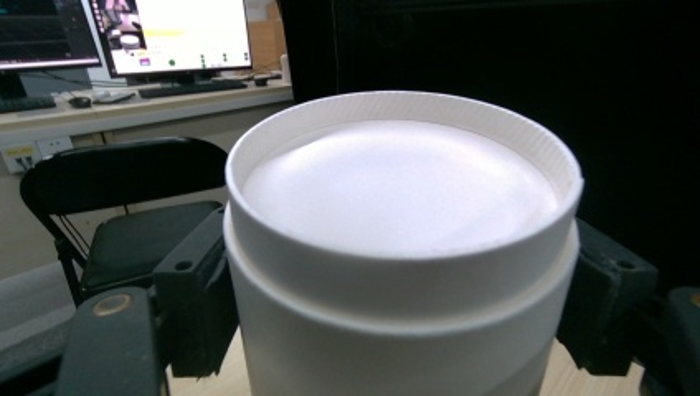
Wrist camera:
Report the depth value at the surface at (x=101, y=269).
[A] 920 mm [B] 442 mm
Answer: A
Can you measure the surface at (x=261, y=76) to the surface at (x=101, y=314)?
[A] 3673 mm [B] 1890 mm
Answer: B
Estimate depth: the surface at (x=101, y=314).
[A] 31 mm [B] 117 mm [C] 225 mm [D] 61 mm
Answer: D
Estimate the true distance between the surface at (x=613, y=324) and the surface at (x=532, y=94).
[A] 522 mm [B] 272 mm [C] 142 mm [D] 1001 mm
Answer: D
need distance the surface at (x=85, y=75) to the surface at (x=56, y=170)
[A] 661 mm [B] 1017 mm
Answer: B
